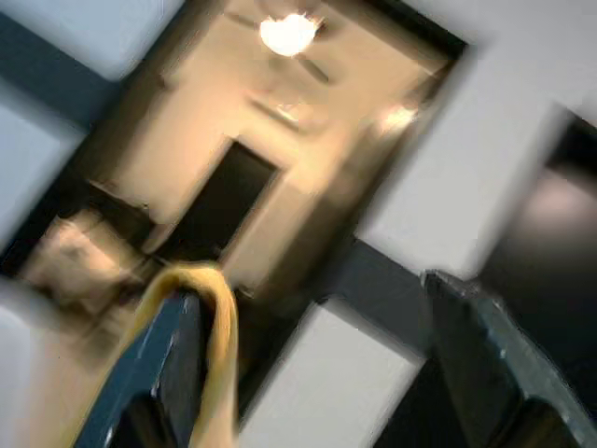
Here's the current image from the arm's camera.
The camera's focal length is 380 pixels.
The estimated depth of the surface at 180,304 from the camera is 8.3 cm.
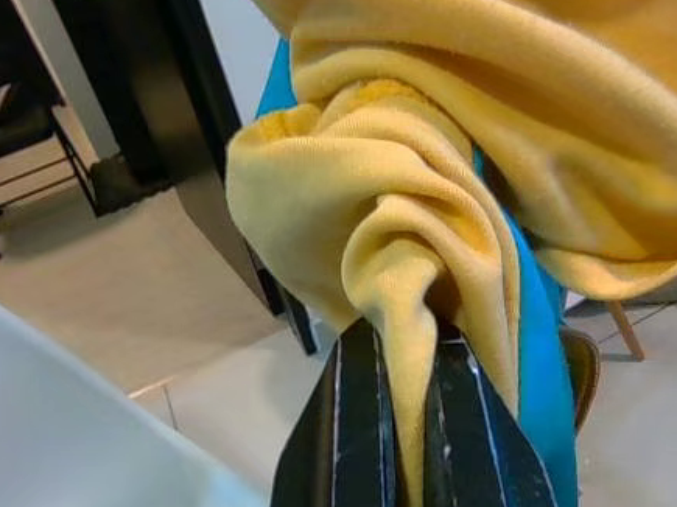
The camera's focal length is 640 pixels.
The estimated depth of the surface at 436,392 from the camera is 7.6 cm.
